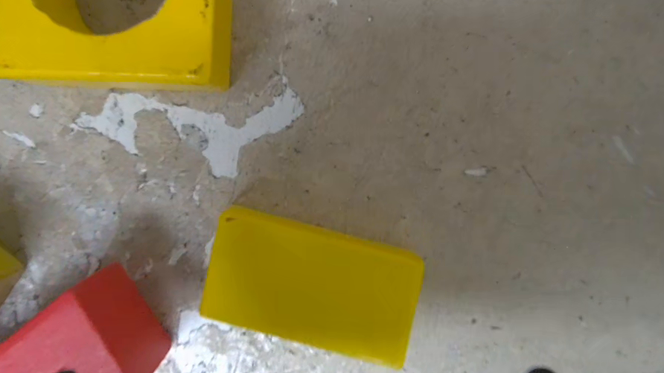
If arms enter from the left and right edges of the photo and the nearer arm always does the grasp, should the right arm take the yellow arch at x=113, y=42?
(A) no
(B) yes
Answer: (A) no
If this image loads line by line from the bottom up, which of the yellow brick at x=310, y=286 or the yellow arch at x=113, y=42 appears on screen first?
(A) the yellow brick
(B) the yellow arch
Answer: (A) the yellow brick
After turning the image 90 degrees counterclockwise, is the yellow arch at x=113, y=42 below or above the yellow brick at x=310, y=286?
(A) below
(B) above
Answer: (A) below
